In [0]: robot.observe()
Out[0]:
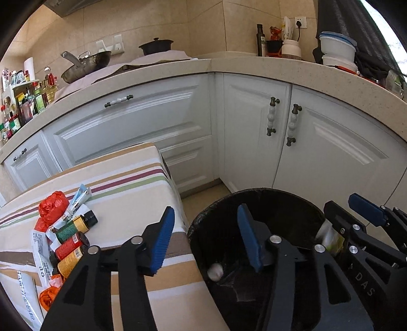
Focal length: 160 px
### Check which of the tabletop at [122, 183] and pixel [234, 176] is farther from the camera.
Pixel [234, 176].

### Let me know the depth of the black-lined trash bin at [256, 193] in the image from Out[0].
Roughly 0.288 meters.

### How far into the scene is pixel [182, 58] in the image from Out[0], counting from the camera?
Roughly 0.546 meters.

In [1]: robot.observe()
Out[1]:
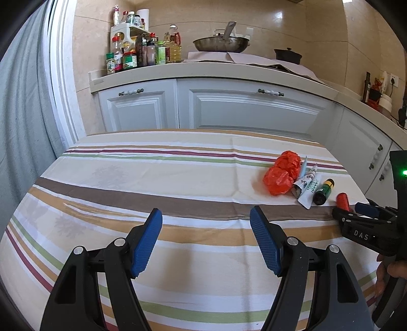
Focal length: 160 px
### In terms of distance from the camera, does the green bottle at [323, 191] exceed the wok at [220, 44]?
No.

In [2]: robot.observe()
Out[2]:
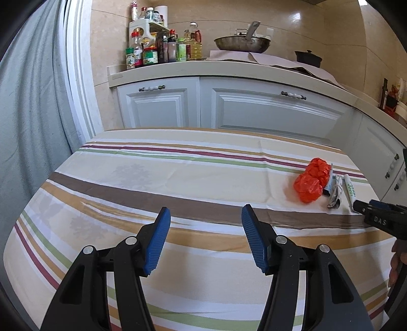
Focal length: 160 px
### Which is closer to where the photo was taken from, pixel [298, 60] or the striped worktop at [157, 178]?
The striped worktop at [157, 178].

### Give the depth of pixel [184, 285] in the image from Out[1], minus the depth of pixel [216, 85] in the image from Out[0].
-0.501 meters.

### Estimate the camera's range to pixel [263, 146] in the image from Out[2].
Roughly 0.319 meters.

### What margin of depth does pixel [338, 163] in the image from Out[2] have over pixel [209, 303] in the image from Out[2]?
Roughly 0.173 meters.

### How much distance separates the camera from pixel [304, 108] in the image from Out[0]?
Roughly 0.305 meters.

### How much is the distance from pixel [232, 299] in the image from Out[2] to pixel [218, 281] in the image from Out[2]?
Roughly 0.024 meters.

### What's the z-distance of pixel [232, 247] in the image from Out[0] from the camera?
Roughly 0.337 meters.

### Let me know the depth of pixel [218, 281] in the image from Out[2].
Roughly 0.122 meters.

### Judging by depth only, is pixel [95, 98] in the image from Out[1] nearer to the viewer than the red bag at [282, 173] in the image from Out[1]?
No.

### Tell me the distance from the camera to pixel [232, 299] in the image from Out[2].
Roughly 0.106 meters.

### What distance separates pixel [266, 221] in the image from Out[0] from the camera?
Roughly 0.311 meters.

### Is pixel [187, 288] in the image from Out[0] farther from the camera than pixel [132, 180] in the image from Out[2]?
No.

